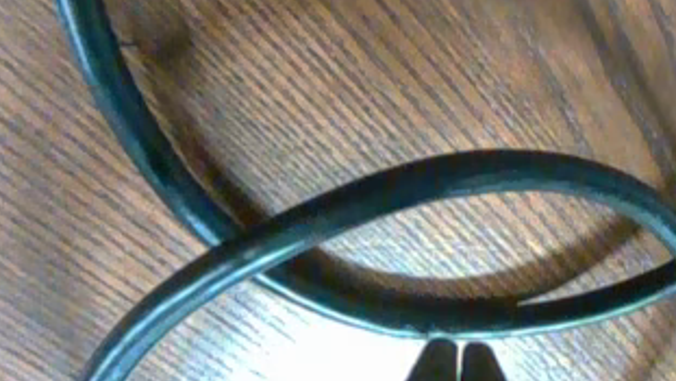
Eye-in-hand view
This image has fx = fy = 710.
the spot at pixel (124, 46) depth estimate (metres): 0.105
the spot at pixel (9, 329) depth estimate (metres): 0.126
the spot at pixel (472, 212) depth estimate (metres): 0.122
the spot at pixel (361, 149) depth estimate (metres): 0.116
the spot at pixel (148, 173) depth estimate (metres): 0.108
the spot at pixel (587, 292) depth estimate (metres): 0.130
